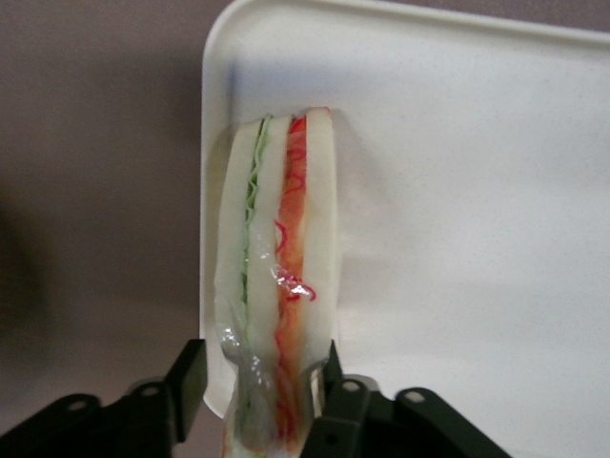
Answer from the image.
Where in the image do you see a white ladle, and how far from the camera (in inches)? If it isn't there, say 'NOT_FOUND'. NOT_FOUND
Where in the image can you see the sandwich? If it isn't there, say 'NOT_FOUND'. (276, 285)
